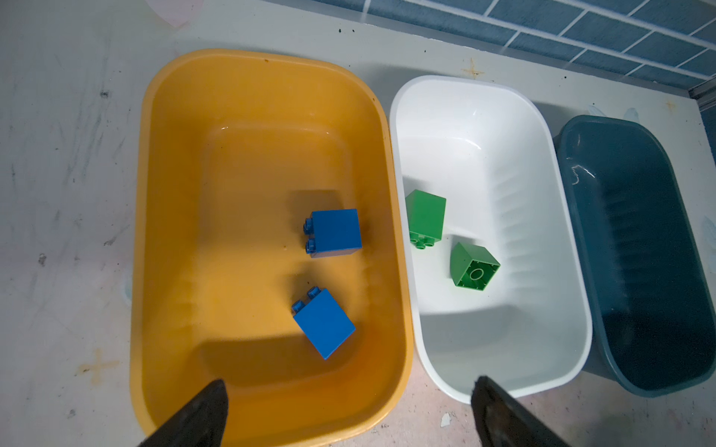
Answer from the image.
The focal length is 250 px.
Operator: Compare the white container located at x=473, y=149 and the yellow container located at x=264, y=137: which one is farther from the gripper's fingertips?
Options: the yellow container | the white container
Robot: the white container
Operator: As pictured, are the gripper fingers to the left or the right of the teal container located at x=637, y=215?
Options: left | right
Robot: left
Operator: In the image, to move the teal container located at x=637, y=215 to the yellow container located at x=264, y=137, is the direction down or up?
Options: up | down
Robot: up
